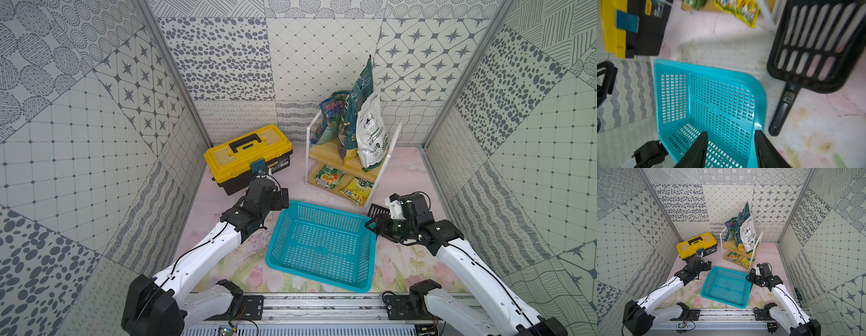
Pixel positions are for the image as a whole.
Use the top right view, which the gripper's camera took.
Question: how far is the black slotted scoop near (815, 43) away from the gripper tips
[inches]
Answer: 7.1in

